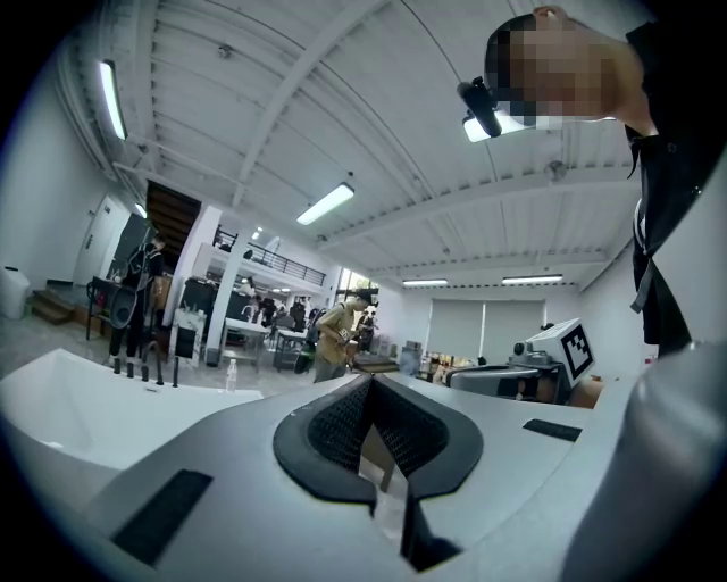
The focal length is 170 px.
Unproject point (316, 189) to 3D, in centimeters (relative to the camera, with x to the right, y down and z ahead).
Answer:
(-72.2, -143.1, 218.2)

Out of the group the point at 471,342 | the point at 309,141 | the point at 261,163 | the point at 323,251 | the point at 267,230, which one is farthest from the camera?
the point at 471,342

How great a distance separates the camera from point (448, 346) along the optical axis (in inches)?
200.81

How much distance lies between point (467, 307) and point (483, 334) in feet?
3.20

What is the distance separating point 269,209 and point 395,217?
234.1 cm

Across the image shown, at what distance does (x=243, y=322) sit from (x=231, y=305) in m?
0.39

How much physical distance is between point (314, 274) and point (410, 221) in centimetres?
412.9

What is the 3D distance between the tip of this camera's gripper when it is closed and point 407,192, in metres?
2.33

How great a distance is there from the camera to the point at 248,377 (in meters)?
2.25

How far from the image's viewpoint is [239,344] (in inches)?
111.85

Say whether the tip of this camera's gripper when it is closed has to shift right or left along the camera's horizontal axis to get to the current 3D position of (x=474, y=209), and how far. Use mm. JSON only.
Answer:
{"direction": "right", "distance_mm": 1431}

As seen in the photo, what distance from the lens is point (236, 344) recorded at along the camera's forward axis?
2.81 metres

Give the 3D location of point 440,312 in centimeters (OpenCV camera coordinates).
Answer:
(245.4, 74.5, 550.9)

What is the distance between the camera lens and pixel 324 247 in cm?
355.6

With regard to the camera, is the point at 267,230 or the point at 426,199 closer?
the point at 426,199

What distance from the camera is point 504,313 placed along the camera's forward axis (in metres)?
4.25

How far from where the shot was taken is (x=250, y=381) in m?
2.17

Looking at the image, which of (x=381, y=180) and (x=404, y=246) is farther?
(x=404, y=246)

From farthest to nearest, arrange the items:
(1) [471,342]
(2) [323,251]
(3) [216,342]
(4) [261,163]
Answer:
(1) [471,342]
(2) [323,251]
(3) [216,342]
(4) [261,163]

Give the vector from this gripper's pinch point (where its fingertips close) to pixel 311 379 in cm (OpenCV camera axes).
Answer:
(-109.1, 169.0, 294.1)

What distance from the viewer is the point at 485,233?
2377mm

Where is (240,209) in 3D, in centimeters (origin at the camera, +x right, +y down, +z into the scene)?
(-234.5, -148.4, 257.9)

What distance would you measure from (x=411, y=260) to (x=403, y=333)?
287.6 centimetres

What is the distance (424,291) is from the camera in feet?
18.78

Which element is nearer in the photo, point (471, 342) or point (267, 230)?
point (267, 230)

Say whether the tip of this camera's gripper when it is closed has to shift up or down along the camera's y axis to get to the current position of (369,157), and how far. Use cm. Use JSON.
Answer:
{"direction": "up", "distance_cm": 147.7}

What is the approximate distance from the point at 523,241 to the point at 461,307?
320.4 centimetres
